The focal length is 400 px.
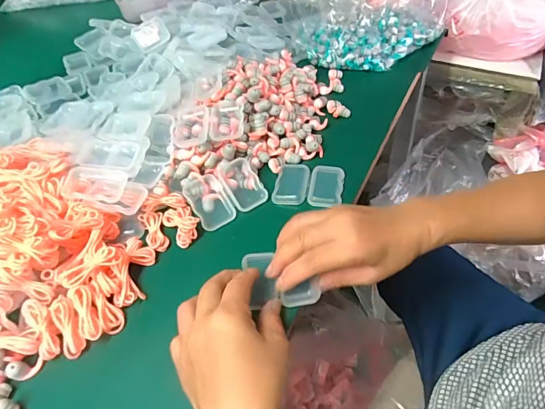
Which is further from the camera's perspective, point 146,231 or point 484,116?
point 484,116

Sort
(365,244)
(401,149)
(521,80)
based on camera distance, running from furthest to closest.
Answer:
(401,149) > (521,80) > (365,244)

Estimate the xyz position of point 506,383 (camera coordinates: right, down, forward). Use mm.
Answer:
(188, 143, 309)

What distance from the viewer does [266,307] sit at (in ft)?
1.089

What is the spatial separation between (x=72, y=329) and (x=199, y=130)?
232 mm

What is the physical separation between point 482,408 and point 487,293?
0.217m

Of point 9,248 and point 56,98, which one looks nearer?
point 9,248

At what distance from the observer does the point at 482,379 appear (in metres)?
0.347

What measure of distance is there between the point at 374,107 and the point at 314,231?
36.7 centimetres

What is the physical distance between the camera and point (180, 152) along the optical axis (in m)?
0.450

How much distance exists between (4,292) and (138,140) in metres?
0.180

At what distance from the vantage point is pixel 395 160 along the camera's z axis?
34.46 inches

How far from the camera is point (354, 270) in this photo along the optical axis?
336 millimetres

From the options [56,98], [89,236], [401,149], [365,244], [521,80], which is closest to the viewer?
[365,244]

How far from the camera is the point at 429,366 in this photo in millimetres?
502

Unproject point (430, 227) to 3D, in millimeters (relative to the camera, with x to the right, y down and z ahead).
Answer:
(141, 20, 342)

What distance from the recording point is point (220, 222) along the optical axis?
1.364ft

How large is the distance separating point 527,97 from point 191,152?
61.1 centimetres

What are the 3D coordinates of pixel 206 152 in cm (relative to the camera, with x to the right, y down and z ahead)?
(-7.0, -5.7, 43.8)

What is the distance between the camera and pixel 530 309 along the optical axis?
48.1 cm

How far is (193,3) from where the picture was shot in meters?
0.710

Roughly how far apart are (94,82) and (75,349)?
433mm

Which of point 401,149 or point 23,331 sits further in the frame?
point 401,149
